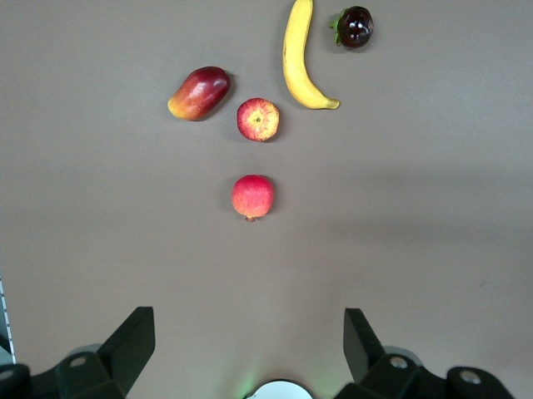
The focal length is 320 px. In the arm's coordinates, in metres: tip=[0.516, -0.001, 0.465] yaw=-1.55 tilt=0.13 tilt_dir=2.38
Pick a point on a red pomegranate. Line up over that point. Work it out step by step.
Red pomegranate: at (252, 196)
Spot straight below the gripper: (287, 190)
Error right in the image ~ -0.057 m
Error up in the image ~ -0.001 m
Image right, in the arm's axes = (cos(yaw), sin(yaw)) = (cos(-1.55), sin(-1.55)) = (0.021, -1.000)
Image up, in the arm's axes = (-sin(yaw), cos(yaw)) = (1.000, 0.021)
Move = error right * image right + error up * image up = -0.057 * (0.021, -1.000) + (-0.001) * (1.000, 0.021) = (-0.002, 0.057) m
Target = tip + move = (0.516, -0.001) + (-0.002, 0.057) = (0.514, 0.056) m
Length of the move = sqrt((-0.002)**2 + 0.057**2) = 0.057 m
Lined up before the move (within 0.02 m)? 0.057 >= 0.02, so no
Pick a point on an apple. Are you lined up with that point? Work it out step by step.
Apple: at (258, 119)
Spot straight below the gripper: (287, 190)
Error right in the image ~ -0.044 m
Error up in the image ~ 0.131 m
Image right, in the arm's axes = (cos(yaw), sin(yaw)) = (cos(-1.55), sin(-1.55)) = (0.021, -1.000)
Image up, in the arm's axes = (-sin(yaw), cos(yaw)) = (1.000, 0.021)
Move = error right * image right + error up * image up = -0.044 * (0.021, -1.000) + 0.131 * (1.000, 0.021) = (0.130, 0.047) m
Target = tip + move = (0.516, -0.001) + (0.130, 0.047) = (0.646, 0.046) m
Length of the move = sqrt(0.130**2 + 0.047**2) = 0.138 m
Lined up (within 0.02 m)? 0.138 >= 0.02, so no
